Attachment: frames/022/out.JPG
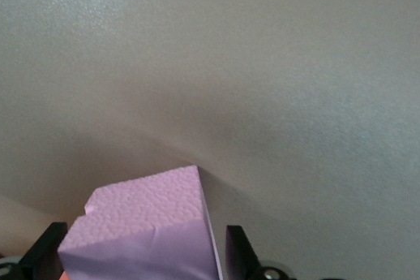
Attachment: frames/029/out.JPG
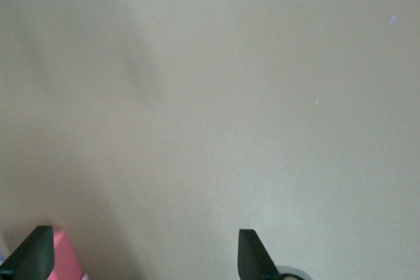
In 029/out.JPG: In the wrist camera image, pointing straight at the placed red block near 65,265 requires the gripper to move down.
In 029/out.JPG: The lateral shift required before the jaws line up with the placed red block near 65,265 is 102 mm to the left.
